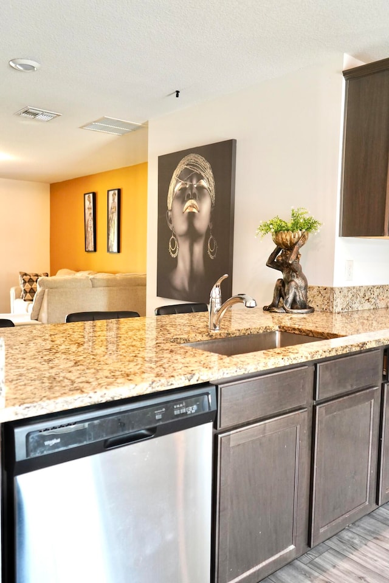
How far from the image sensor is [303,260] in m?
3.10

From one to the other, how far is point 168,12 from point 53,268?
23.5 feet

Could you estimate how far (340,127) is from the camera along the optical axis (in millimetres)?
2852

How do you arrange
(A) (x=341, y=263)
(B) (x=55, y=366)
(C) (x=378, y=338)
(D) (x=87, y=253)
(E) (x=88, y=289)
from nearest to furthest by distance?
(B) (x=55, y=366) < (C) (x=378, y=338) < (A) (x=341, y=263) < (E) (x=88, y=289) < (D) (x=87, y=253)

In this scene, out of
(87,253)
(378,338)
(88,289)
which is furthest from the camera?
(87,253)

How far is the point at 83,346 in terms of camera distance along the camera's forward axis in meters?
1.79

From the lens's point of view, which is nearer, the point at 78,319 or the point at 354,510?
the point at 354,510

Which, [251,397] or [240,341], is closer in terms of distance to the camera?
[251,397]

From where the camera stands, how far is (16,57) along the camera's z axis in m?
2.89

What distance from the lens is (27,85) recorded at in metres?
3.41

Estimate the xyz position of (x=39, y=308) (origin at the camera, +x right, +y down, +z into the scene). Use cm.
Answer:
(-186, 21, 565)

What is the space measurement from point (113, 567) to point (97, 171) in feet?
21.7

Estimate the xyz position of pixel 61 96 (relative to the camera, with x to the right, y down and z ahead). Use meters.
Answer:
(-1.03, -1.51, 3.65)

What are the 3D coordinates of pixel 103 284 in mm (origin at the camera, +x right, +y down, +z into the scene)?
(-1147, -88, 5906)

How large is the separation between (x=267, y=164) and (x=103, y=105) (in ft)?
4.91

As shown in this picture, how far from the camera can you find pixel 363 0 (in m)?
2.18

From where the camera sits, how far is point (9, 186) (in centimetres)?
852

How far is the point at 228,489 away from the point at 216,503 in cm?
6

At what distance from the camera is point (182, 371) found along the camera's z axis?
1417 mm

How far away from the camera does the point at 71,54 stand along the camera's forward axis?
9.29ft

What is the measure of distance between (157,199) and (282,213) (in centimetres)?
145

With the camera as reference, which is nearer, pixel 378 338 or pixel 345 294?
pixel 378 338

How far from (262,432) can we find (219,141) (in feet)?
8.33
